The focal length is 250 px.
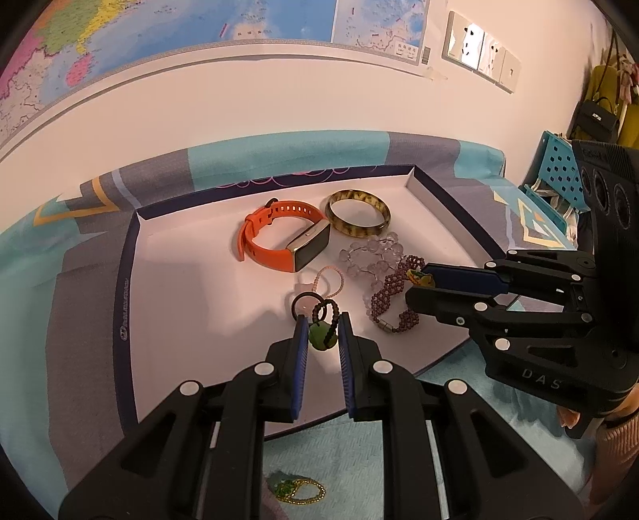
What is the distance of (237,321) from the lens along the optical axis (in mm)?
147

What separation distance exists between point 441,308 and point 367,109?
26.8cm

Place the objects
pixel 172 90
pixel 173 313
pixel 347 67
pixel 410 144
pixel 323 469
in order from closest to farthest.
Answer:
pixel 323 469 → pixel 173 313 → pixel 172 90 → pixel 347 67 → pixel 410 144

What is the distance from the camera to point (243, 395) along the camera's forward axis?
6.4cm

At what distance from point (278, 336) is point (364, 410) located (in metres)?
0.089

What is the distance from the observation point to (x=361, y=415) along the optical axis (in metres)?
0.065

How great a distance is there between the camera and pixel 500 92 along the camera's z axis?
30.5cm

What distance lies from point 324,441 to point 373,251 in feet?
0.457

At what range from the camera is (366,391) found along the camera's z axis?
0.232 feet

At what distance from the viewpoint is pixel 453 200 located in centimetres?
22.3

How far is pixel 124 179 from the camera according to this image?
189 mm

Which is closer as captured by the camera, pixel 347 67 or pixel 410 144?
pixel 347 67

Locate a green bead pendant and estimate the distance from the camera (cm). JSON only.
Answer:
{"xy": [320, 336], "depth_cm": 12.9}

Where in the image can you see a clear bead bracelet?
(374, 256)

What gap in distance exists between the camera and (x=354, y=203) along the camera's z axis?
24.0cm

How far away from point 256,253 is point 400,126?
0.285m

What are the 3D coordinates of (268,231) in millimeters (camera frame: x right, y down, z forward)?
(-44, -23, 202)

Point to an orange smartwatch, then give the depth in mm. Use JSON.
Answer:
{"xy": [280, 236], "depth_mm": 199}

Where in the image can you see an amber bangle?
[358,212]

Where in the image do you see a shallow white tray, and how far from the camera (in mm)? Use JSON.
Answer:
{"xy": [184, 280], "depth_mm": 160}

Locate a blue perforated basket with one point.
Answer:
[559, 176]

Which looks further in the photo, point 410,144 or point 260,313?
point 410,144

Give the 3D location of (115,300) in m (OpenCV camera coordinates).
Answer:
(-0.127, 0.026, 0.111)
